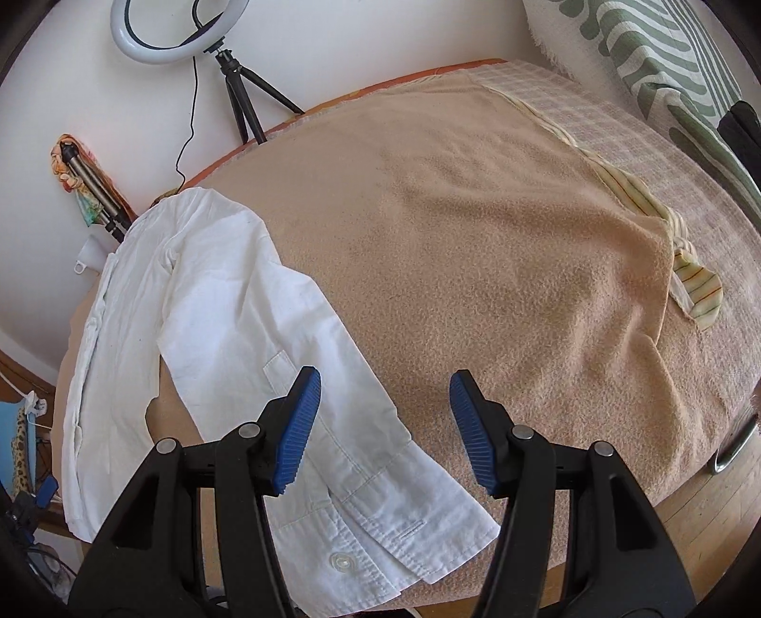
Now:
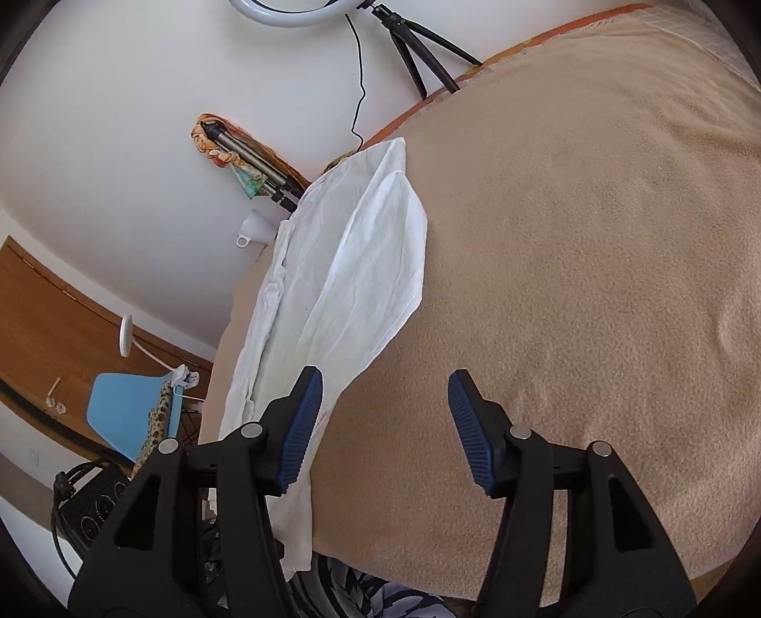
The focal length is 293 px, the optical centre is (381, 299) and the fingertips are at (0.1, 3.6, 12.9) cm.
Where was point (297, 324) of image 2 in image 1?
[108, 360]
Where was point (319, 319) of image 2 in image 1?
[123, 357]
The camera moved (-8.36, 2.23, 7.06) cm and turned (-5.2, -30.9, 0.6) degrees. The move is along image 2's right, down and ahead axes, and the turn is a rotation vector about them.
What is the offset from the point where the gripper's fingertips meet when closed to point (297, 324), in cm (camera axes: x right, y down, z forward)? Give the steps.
Same point in image 1: (108, 360)
Lens distortion: too large to triangulate
Depth by eye ≈ 34.2 cm
Right of the camera ≈ -10.1 cm
Down from the camera ≈ 3.0 cm
Offset = (right, down, depth) - fingertips = (-10.1, 3.0, 34.2) - (0.1, 3.6, 12.9) = (-10.2, -0.6, 21.3) cm
Between the fingers? no
